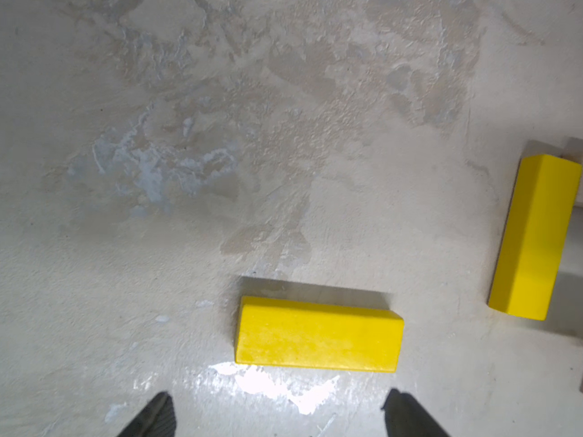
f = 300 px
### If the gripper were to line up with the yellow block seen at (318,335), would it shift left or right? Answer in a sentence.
With the gripper as reference, the yellow block seen at (318,335) sits to the right.

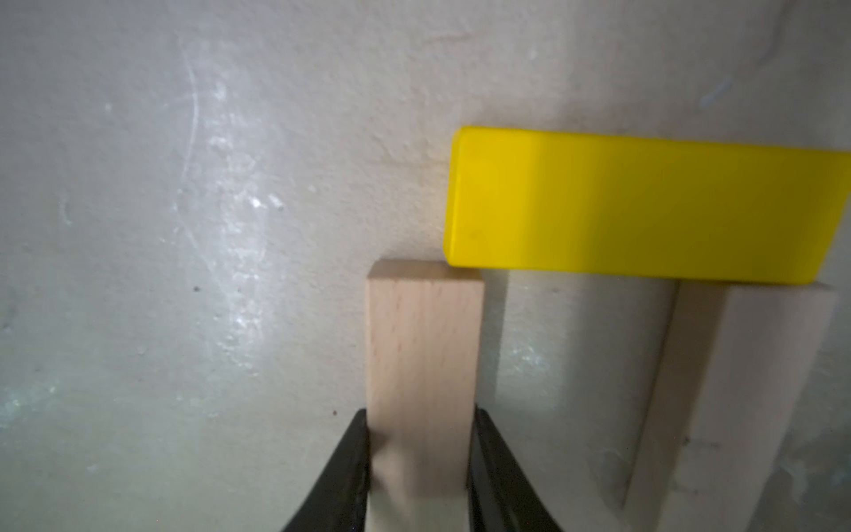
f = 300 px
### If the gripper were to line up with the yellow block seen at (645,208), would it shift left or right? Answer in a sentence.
With the gripper as reference, the yellow block seen at (645,208) sits to the right.

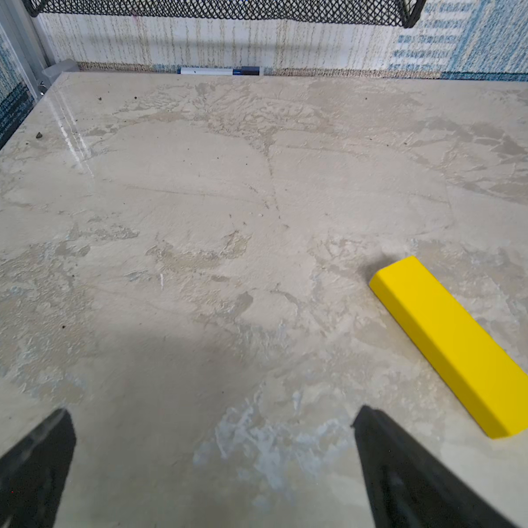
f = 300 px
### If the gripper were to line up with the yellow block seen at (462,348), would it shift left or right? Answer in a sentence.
With the gripper as reference, the yellow block seen at (462,348) sits to the right.

